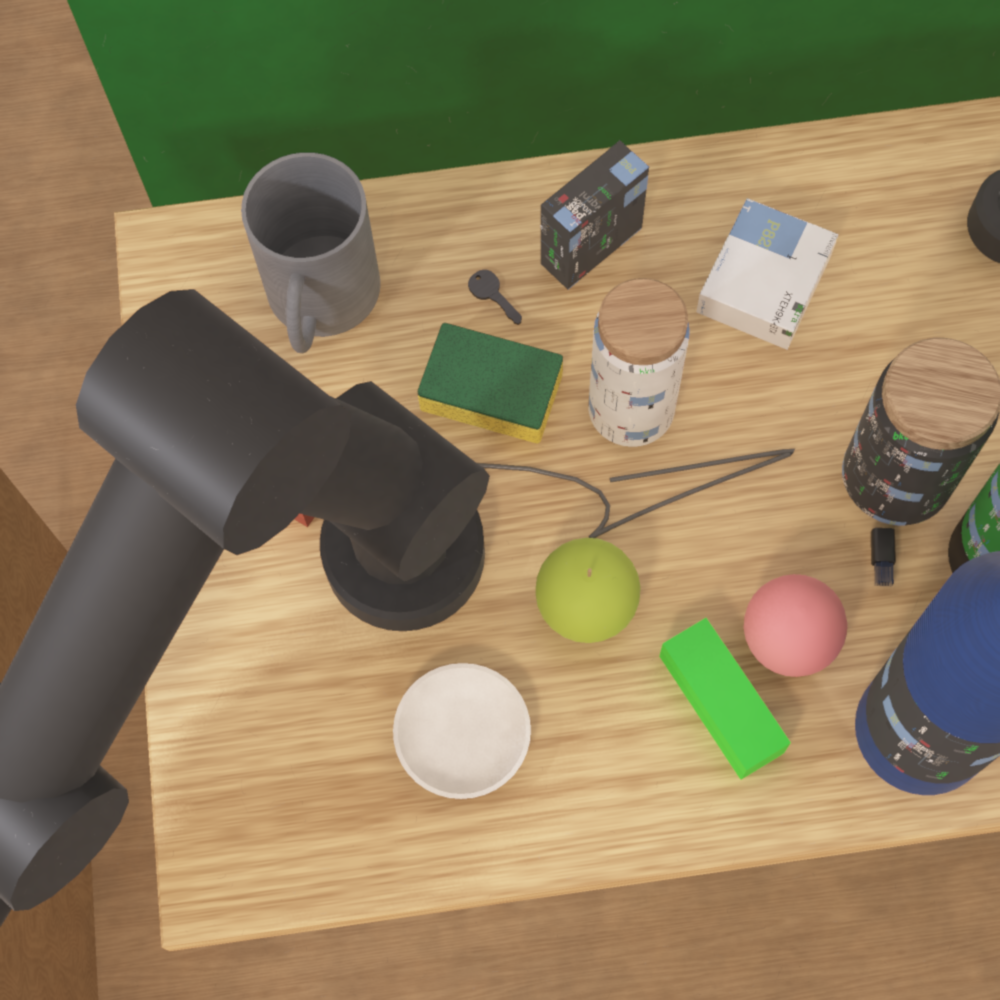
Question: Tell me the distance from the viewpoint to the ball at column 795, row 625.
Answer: I'd say 1.056 m.

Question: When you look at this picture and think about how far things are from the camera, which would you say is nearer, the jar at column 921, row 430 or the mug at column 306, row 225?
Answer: The jar, by the look of it.

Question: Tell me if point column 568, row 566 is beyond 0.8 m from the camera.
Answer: Yes

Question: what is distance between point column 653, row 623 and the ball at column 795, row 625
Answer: Estimated: 0.109 m.

